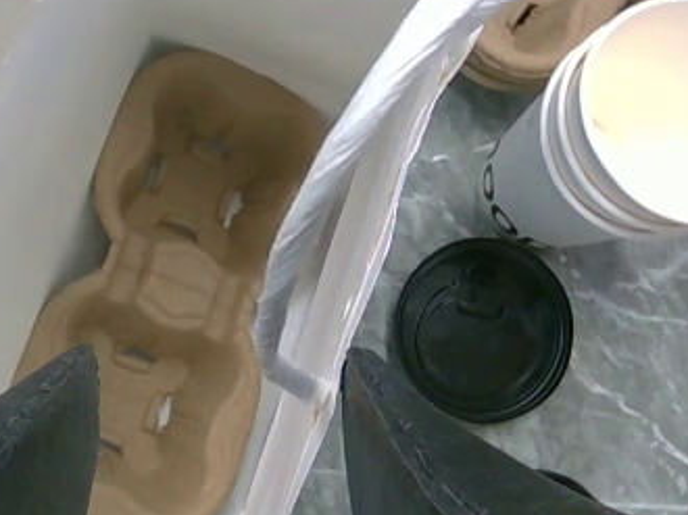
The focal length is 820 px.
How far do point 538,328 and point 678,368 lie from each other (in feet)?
0.283

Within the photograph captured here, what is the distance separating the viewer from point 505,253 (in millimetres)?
425

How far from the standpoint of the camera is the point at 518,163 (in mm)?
375

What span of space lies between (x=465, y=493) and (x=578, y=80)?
0.256 meters

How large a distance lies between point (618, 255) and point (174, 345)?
0.828 ft

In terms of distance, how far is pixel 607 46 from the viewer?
31.7 centimetres

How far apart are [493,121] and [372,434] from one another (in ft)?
1.187

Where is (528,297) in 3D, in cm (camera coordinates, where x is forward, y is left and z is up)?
(42.9, -9.2, -2.0)

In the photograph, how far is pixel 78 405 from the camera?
126 mm

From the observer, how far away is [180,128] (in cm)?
34.7

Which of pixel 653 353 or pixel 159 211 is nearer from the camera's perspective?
pixel 159 211

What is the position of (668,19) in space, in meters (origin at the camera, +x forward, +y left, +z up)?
(0.320, -0.120, 0.089)

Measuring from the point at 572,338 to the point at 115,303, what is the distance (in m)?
0.232

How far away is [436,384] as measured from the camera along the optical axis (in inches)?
16.53

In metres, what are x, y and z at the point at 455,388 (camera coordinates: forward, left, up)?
(0.421, -0.055, -0.066)

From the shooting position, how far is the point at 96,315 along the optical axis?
12.99 inches

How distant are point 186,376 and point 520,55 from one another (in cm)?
21.3

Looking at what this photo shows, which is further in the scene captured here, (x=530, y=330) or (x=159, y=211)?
(x=530, y=330)

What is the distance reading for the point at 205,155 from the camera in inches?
13.77

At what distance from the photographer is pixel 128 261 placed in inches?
13.06

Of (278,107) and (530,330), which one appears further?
(530,330)
